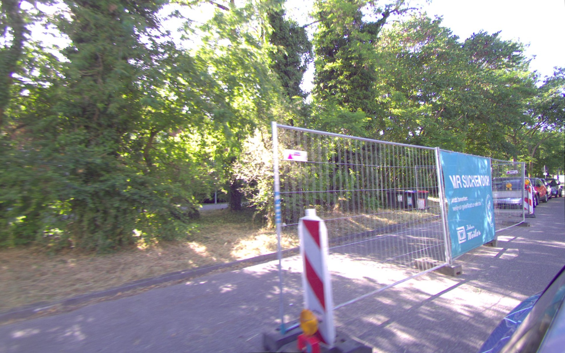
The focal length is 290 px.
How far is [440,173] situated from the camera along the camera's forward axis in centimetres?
474

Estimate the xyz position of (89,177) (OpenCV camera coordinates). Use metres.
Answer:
(-3.77, 0.09, 5.84)

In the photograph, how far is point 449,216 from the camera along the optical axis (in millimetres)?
4788

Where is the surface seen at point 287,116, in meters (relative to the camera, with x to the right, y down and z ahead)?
(0.25, -1.54, 8.34)

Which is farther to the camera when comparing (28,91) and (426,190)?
(28,91)

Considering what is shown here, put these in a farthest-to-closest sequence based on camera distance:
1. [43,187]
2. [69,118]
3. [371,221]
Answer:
[371,221] → [69,118] → [43,187]

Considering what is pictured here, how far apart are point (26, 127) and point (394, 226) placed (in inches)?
380

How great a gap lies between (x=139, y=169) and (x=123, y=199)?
4.84ft

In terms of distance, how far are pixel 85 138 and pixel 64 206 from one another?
135cm

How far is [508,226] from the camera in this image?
8.99 metres

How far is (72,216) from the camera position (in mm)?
5576

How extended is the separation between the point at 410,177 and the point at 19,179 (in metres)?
15.3

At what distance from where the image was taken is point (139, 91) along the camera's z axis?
4.92 m

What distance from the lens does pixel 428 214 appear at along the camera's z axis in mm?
11487

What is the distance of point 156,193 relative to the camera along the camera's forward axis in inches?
231

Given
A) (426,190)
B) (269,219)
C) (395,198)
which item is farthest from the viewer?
(395,198)

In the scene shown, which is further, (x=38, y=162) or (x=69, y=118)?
(x=69, y=118)

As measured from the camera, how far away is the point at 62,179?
495 centimetres

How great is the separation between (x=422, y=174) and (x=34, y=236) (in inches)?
281

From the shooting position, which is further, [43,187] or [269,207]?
[269,207]

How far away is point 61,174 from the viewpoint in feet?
15.9

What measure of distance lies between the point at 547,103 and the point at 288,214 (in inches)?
1059

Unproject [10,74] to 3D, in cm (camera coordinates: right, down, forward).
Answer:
(-515, -183, 562)
